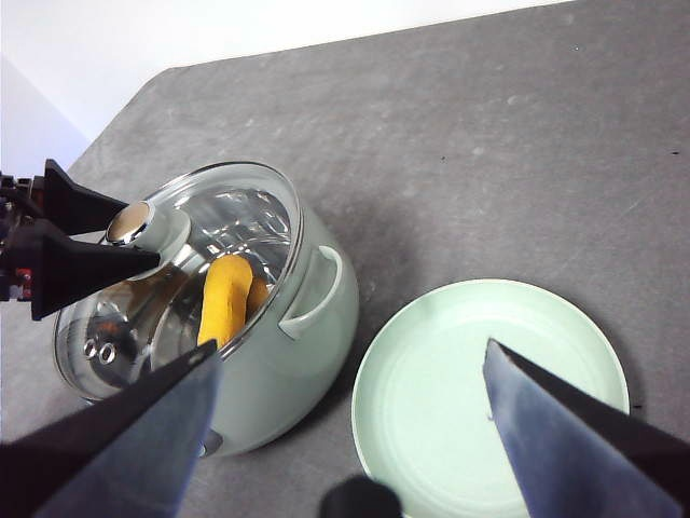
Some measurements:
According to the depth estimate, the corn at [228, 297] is 44.5 cm from the camera.
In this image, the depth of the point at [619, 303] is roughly 38.2 cm.
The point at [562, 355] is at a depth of 36.8 cm.
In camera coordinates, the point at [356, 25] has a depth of 81.4 cm.
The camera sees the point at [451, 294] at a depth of 42.3 cm.
